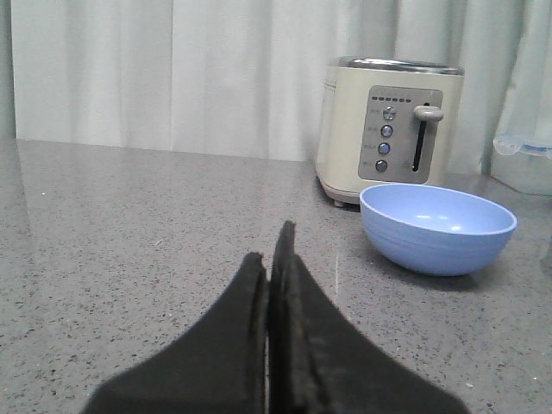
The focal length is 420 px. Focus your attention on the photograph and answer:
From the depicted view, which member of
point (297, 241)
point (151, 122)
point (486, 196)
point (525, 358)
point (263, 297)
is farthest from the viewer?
point (151, 122)

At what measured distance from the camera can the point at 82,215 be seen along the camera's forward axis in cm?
45.8

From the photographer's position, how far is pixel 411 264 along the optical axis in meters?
0.356

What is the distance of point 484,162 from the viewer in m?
0.767

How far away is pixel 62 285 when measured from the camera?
32.3 cm

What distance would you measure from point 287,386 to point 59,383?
0.212m

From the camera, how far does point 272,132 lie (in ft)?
2.521

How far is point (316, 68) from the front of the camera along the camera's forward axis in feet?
2.412

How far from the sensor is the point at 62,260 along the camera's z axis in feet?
1.179

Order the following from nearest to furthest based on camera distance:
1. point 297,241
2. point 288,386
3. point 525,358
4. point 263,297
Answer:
point 288,386 → point 263,297 → point 525,358 → point 297,241

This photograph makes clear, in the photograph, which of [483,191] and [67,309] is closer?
[67,309]

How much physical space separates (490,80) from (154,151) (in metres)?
0.593

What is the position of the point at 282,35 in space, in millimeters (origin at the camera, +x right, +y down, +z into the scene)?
(10, -258, 716)

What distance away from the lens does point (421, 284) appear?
0.363 m

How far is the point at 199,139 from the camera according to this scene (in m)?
0.769

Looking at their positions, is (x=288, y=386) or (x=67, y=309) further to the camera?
(x=67, y=309)

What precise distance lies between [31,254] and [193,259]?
5.38 inches

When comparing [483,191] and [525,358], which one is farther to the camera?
[483,191]

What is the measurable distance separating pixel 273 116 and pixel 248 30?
0.489 feet

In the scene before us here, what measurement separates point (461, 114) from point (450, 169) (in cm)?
9.9

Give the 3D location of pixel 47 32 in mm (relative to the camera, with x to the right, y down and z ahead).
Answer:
(-378, -260, 710)

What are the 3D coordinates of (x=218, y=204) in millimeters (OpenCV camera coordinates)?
(-71, 19, 520)
